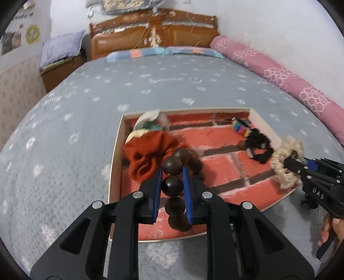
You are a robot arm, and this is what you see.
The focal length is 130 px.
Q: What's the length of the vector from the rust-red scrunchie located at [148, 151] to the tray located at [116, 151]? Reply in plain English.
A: That's roughly 0.070 meters.
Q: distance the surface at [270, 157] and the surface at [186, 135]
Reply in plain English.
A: Estimated: 0.194 meters.
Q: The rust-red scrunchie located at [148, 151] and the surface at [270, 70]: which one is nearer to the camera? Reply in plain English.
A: the rust-red scrunchie located at [148, 151]
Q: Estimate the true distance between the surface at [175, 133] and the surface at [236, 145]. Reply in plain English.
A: Approximately 0.132 meters.
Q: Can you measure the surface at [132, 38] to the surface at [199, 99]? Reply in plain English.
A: Approximately 1.499 meters.
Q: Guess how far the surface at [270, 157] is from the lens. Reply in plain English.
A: I'd estimate 0.228 meters.
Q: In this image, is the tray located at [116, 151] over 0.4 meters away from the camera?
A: No.
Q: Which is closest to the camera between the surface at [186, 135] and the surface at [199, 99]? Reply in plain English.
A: Should be the surface at [186, 135].
